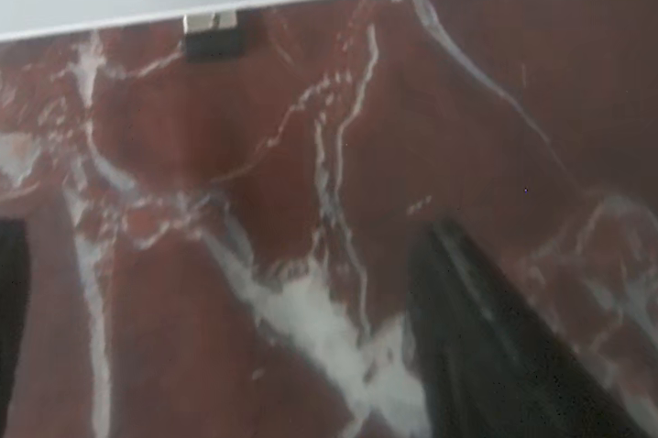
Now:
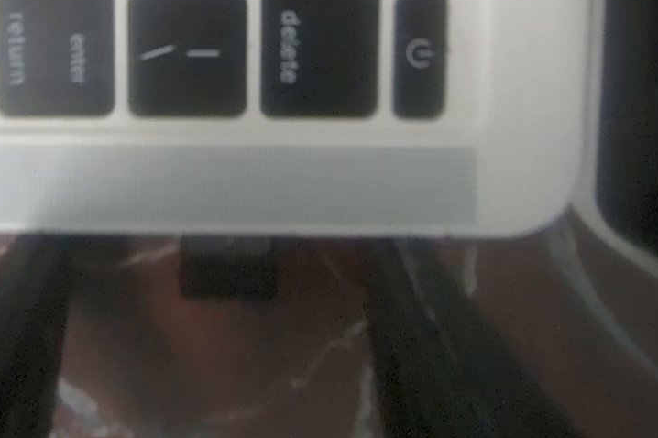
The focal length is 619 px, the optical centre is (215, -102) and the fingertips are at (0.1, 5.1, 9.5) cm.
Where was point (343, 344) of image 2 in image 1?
[298, 108]
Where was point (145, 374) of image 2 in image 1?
[167, 152]
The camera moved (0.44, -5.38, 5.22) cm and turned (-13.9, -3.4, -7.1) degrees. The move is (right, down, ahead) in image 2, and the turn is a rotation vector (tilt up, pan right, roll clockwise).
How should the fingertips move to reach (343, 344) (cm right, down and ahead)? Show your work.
In image 1: (298, 108)
Lens distortion: small
With the camera's turn undone = (298, 108) rotated by (13.9, 3.4, 7.1) degrees = (314, -38)
Disparity in y = -38 − 344 = -382 px
Pixels from centre = -38 − (-102) = 64 px
Depth = (focal length × move down − pixels from centre × move ahead) ÷ disparity = (619 × (-5.38) − 64 × 5.22) ÷ (-382) = (-3330.22 − 334.08) ÷ (-382) = -3664.3 ÷ (-382) = 9.6 cm
Right of the camera ≈ 2.0 cm
Down from the camera ≈ 6.5 cm
From the fingertips = (right, down, depth) − fingertips = (2.0, 6.5, 9.6) − (0.1, 5.1, 9.5) = (1.9, 1.4, 0.1) cm
Between the fingers? maybe
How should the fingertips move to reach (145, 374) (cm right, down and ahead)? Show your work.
In image 1: (167, 152)
Lens distortion: small
With the camera's turn undone = (167, 152) rotated by (13.9, 3.4, 7.1) degrees = (186, -16)
Disparity in y = -16 − 374 = -390 px
Pixels from centre = -16 − (-102) = 86 px
Depth = (focal length × move down − pixels from centre × move ahead) ÷ disparity = (619 × (-5.38) − 86 × 5.22) ÷ (-390) = (-3330.22 − 448.92) ÷ (-390) = -3779.14 ÷ (-390) = 9.7 cm
Right of the camera ≈ -1.1 cm
Down from the camera ≈ 7.0 cm
From the fingertips = (right, down, depth) − fingertips = (-1.1, 7.0, 9.7) − (0.1, 5.1, 9.5) = (-1.2, 1.9, 0.2) cm
Between the fingers? maybe
